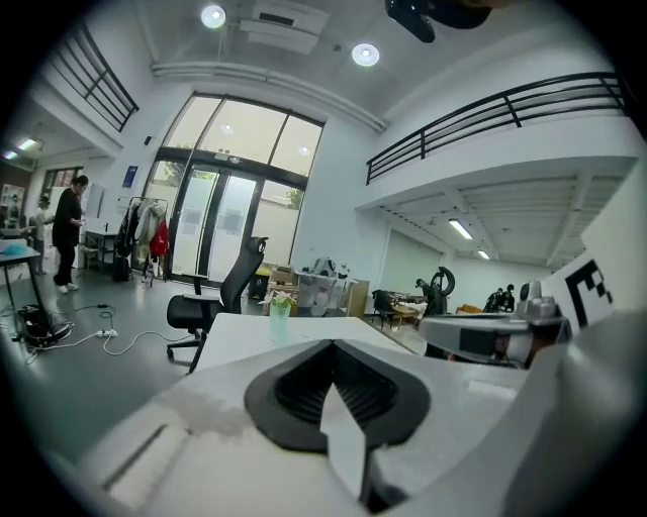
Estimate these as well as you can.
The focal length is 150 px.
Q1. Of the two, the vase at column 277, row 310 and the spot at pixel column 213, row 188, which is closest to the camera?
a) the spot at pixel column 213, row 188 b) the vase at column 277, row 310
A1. b

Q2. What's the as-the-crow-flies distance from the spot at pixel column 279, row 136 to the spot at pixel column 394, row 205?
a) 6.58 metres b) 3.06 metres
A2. b

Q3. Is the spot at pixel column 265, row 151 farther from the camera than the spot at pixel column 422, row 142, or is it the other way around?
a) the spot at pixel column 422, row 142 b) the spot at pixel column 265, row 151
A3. b

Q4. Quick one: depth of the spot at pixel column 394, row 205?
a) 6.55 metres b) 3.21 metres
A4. b

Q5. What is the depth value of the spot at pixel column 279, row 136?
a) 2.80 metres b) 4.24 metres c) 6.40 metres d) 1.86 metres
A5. a

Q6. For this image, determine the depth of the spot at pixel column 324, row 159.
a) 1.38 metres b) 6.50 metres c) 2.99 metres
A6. c

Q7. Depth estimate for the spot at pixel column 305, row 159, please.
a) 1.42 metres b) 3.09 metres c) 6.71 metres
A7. b

